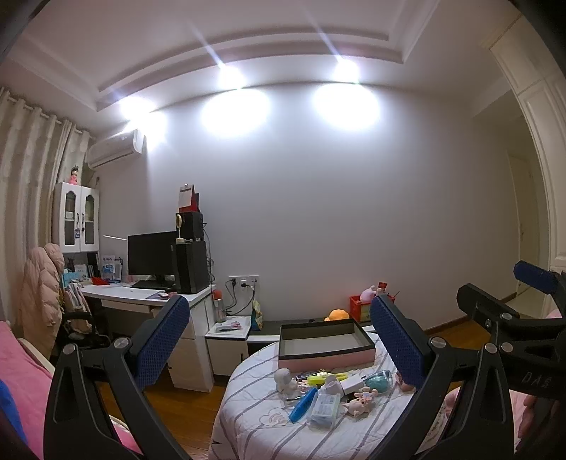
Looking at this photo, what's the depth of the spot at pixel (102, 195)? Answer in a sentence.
The depth at the spot at pixel (102, 195) is 1.9 meters.

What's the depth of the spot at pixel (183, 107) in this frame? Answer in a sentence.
From the viewpoint of this photo, the spot at pixel (183, 107) is 1.8 meters away.

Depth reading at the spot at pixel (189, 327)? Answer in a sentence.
The z-distance from the camera to the spot at pixel (189, 327) is 1.2 meters.

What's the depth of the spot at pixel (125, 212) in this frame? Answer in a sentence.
The depth of the spot at pixel (125, 212) is 1.8 meters.

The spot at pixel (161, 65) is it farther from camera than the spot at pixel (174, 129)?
Nope.

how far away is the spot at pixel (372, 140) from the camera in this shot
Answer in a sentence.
The spot at pixel (372, 140) appears at a camera distance of 1.7 meters.

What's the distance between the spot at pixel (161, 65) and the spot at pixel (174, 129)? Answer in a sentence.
The spot at pixel (161, 65) and the spot at pixel (174, 129) are 0.7 meters apart.

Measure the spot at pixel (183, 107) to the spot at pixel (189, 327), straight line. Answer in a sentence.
distance from the spot at pixel (183, 107) to the spot at pixel (189, 327) is roughly 2.0 meters

